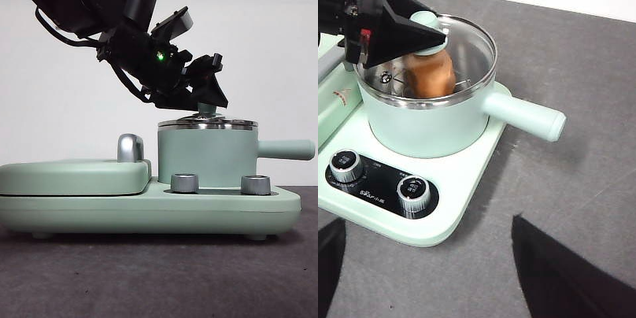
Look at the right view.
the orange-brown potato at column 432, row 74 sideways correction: right by 0.6cm
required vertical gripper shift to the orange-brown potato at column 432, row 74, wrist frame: up by 0.4cm
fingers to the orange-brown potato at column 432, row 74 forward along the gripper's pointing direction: 27.8cm
